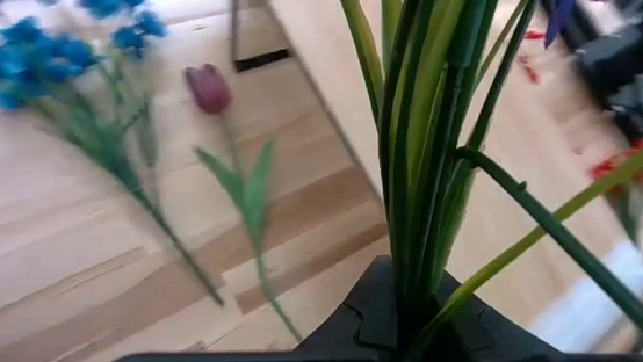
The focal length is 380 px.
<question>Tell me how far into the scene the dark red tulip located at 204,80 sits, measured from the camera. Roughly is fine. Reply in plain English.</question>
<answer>Looking through the camera, the dark red tulip located at 204,80 is about 36 centimeters away.</answer>
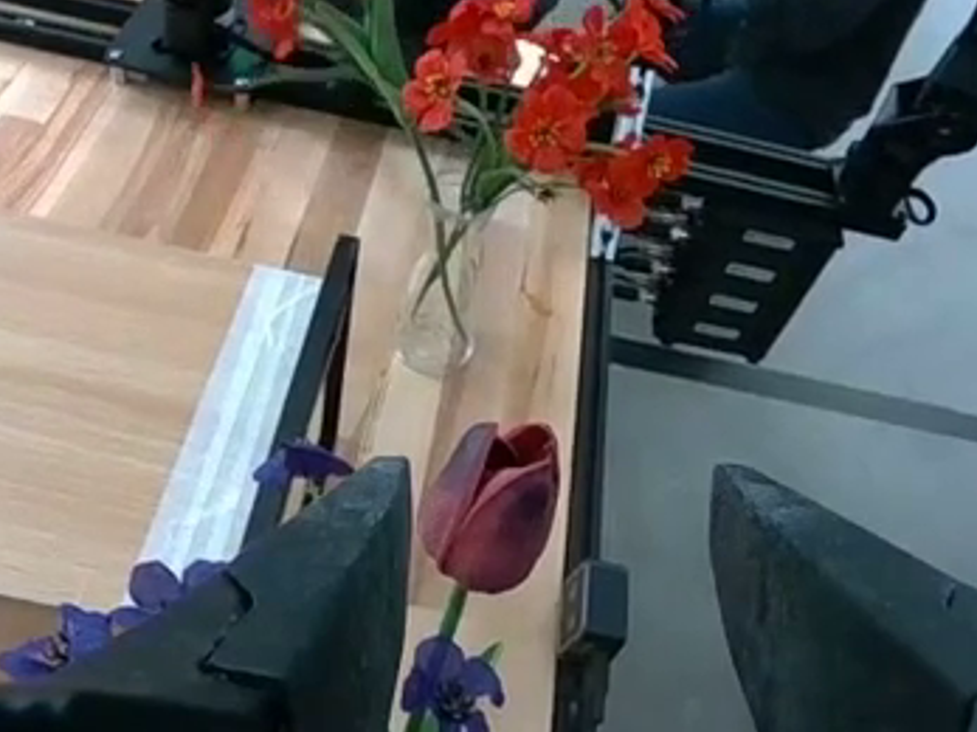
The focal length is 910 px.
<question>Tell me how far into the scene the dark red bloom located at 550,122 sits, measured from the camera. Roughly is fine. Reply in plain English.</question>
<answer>Looking through the camera, the dark red bloom located at 550,122 is about 41 centimeters away.</answer>
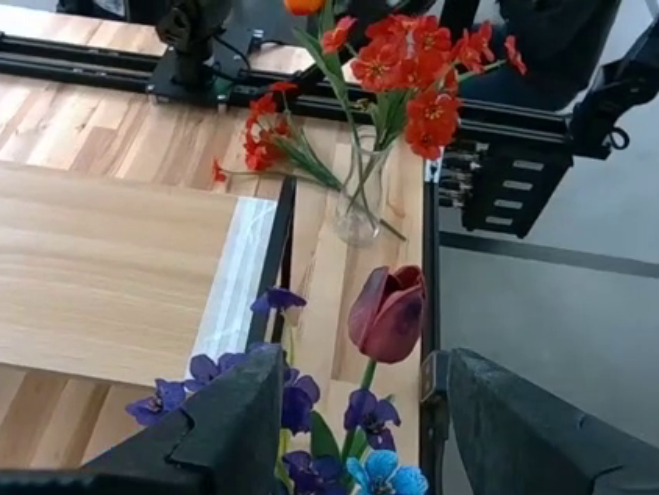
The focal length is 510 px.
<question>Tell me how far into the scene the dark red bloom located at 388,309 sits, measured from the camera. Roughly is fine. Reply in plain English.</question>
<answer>Looking through the camera, the dark red bloom located at 388,309 is about 22 centimeters away.</answer>
